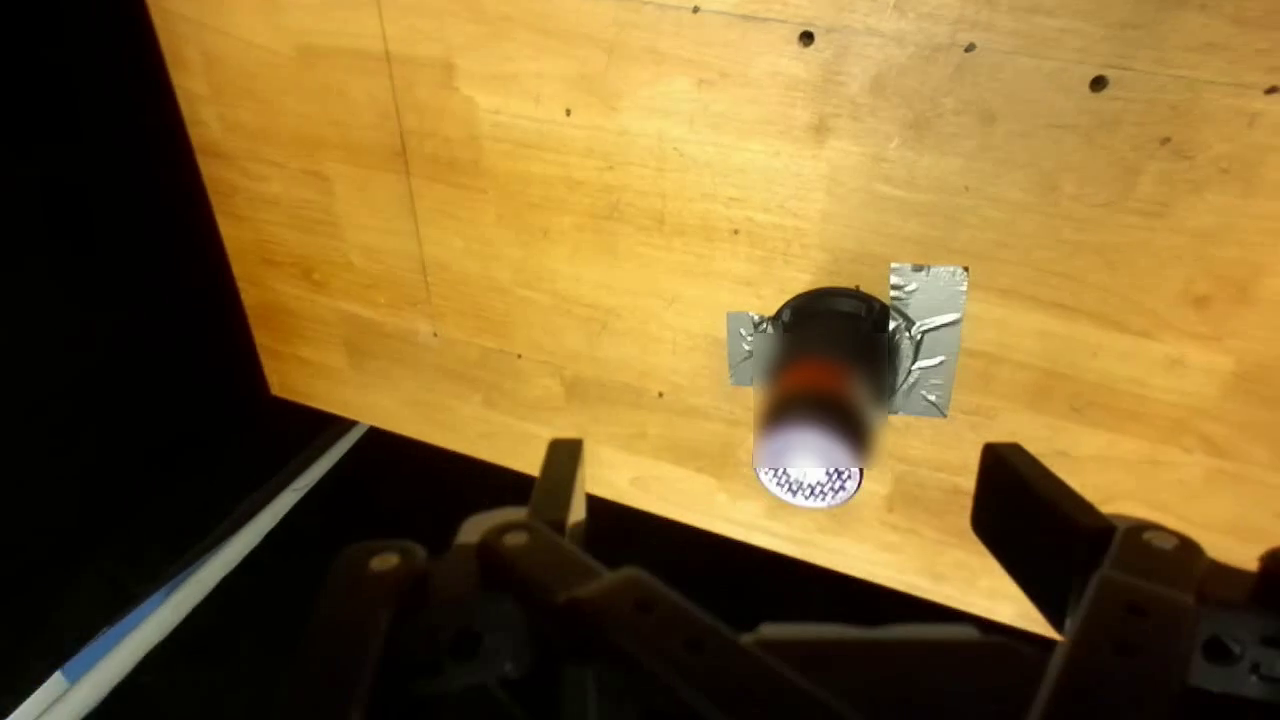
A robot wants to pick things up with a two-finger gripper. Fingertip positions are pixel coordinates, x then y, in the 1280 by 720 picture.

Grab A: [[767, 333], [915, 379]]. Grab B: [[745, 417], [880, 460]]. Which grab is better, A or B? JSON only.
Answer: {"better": "B", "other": "misses"}

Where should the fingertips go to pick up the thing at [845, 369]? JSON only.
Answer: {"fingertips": [[747, 408], [891, 446]]}

